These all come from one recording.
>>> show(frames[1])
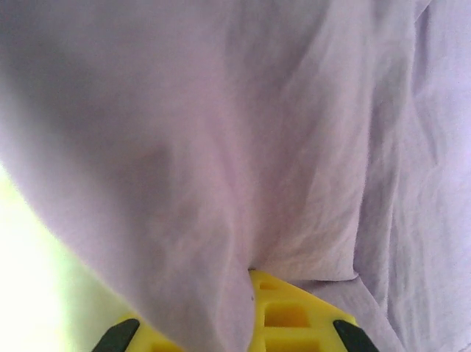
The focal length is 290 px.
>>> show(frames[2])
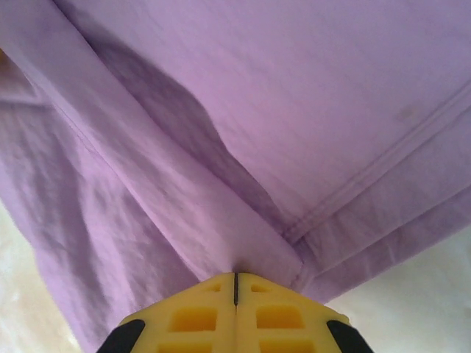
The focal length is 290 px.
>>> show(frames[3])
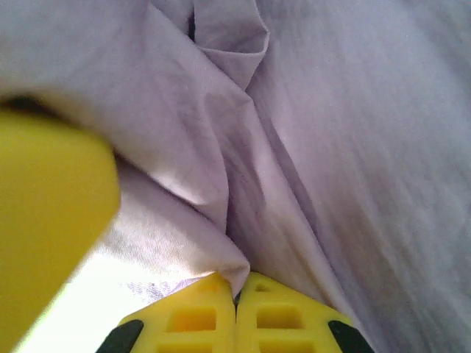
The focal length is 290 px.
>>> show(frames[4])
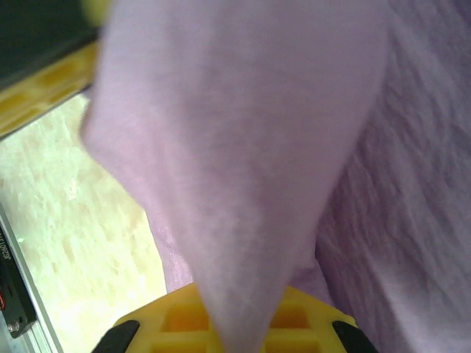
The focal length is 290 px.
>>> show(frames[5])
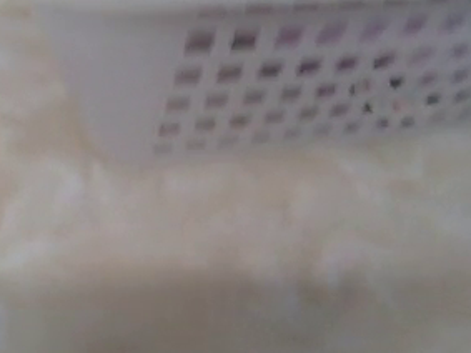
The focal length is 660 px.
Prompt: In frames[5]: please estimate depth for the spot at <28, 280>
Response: 0.19 metres.

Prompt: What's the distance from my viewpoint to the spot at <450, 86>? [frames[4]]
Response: 0.09 metres.

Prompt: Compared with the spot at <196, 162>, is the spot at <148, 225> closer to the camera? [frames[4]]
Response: No.

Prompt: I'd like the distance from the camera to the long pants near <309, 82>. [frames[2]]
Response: 0.10 metres.

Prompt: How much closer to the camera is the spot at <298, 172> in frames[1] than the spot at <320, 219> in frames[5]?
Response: 0.12 metres.

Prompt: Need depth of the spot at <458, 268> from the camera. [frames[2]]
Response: 0.09 metres.

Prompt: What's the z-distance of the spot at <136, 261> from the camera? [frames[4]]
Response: 0.20 metres.

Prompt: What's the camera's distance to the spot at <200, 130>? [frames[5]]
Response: 0.20 metres.

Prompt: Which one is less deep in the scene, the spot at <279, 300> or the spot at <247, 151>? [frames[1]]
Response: The spot at <279, 300>.

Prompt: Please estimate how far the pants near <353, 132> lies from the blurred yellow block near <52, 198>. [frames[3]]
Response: 0.07 metres.

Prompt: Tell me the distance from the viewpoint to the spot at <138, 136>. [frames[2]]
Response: 0.11 metres.

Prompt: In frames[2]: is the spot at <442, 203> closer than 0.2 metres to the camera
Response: Yes.

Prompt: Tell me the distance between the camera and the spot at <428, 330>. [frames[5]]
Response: 0.20 metres.

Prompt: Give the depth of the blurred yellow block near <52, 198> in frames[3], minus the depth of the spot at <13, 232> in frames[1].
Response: -0.03 metres.

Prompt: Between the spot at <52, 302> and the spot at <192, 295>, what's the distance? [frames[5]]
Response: 0.04 metres.

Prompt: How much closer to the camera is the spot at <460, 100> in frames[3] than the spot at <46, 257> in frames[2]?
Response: 0.07 metres.

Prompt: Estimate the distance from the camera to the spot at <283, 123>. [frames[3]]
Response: 0.09 metres.

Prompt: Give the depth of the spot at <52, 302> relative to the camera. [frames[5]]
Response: 0.18 metres.

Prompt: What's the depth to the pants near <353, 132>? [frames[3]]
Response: 0.08 metres.

